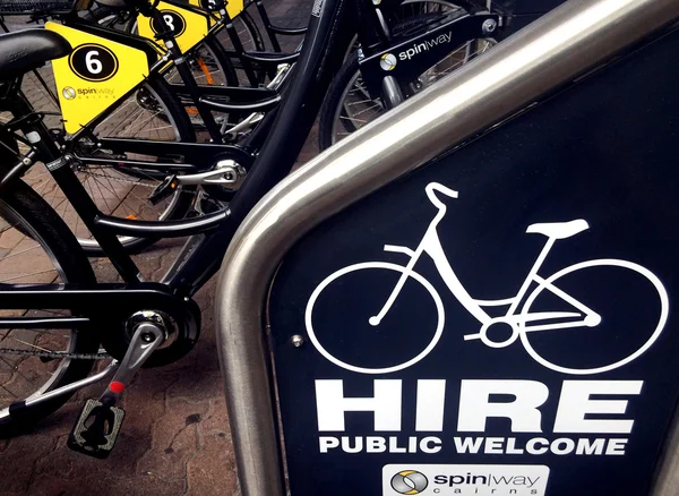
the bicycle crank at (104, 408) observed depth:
1415 millimeters.
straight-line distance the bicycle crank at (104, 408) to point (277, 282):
592 millimeters.
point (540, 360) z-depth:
951 millimeters.
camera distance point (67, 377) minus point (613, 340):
631 millimeters.
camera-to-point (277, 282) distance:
924 millimeters.
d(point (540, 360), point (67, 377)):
875 millimeters.
